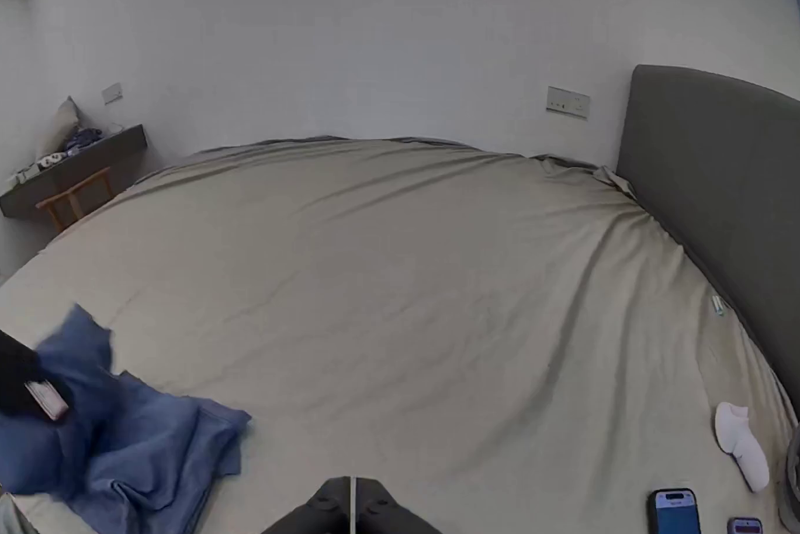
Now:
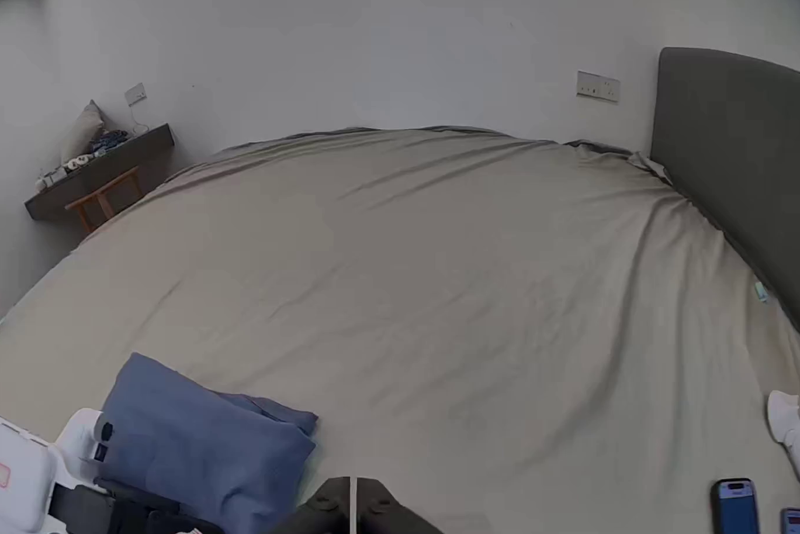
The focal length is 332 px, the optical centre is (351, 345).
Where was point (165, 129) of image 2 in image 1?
[139, 130]
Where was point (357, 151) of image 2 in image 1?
[324, 160]
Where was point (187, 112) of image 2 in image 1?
[162, 113]
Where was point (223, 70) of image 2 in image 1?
[200, 73]
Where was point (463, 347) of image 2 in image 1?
[402, 358]
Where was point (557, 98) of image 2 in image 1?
[526, 112]
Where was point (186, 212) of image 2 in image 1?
[154, 216]
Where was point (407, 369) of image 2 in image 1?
[346, 378]
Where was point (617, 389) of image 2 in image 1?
[554, 400]
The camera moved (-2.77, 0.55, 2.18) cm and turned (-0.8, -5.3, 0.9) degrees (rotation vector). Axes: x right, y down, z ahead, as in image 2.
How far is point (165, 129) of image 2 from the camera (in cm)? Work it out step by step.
In image 1: (139, 130)
Lens distortion: too large to triangulate
Depth by eye ≈ 137.0 cm
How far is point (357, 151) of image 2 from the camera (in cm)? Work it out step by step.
In image 1: (324, 160)
Lens distortion: too large to triangulate
Depth by eye ≈ 94.3 cm
